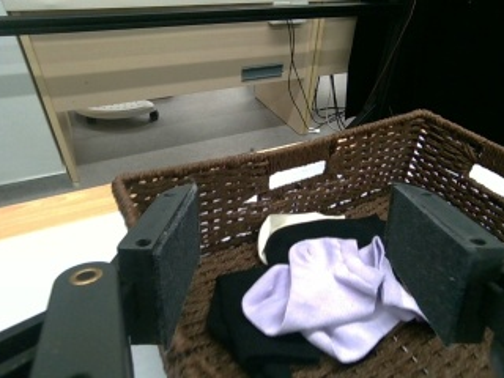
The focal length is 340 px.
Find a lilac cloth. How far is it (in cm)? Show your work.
Position in the image: (333, 296)
Edges: (293, 248), (364, 355)
Size in the image = √((364 - 293)² + (355 - 248)²) = 128 px
Real size ≈ 11.7 cm
Depth = focal length × real size / size in the image = 340 × 11.7 / 128 = 31.1 cm
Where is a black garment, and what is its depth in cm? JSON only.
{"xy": [263, 353], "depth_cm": 26.5}
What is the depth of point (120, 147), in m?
1.696
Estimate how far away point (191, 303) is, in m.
0.327
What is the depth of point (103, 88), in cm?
133.6
